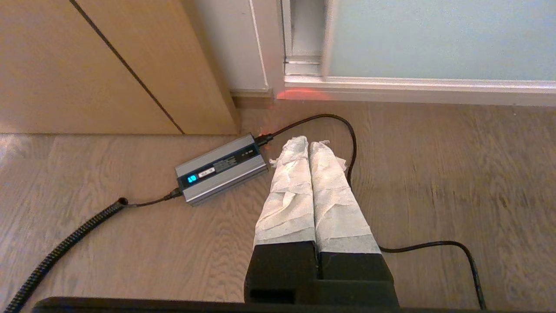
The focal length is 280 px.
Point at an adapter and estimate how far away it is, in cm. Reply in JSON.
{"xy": [232, 163], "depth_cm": 75.2}
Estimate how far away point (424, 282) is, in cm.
66.2
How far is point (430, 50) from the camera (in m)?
0.68
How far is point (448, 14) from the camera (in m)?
0.58
